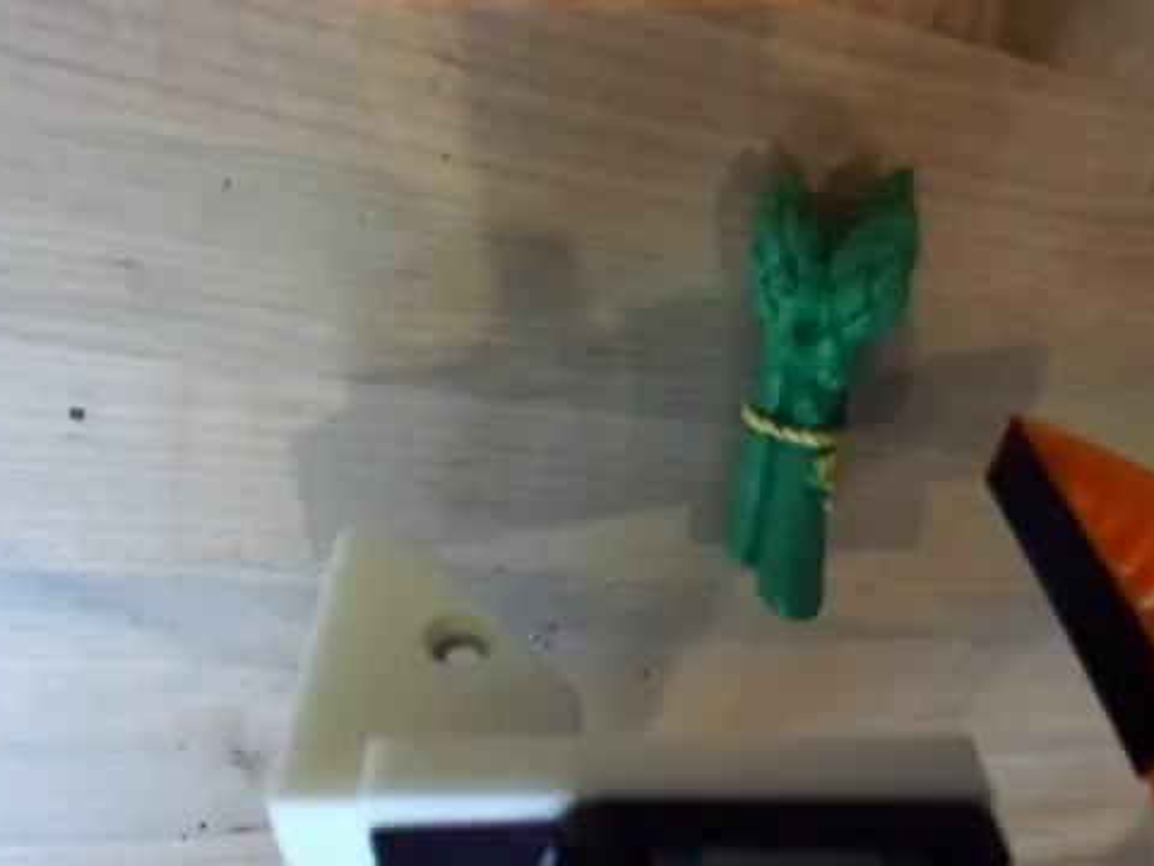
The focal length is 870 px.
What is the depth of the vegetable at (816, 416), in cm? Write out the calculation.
Actual size: about 9.1 cm
Edge pixels: (797, 620), (836, 213)
Size in pixels = sqrt((836 - 797)^2 + (620 - 213)^2) = 409 px
Depth = focal length * actual size / size in pixels = 870 * 9.1 / 409 = 19.4 cm
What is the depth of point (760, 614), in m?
0.232
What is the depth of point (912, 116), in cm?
18.4
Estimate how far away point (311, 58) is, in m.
0.152
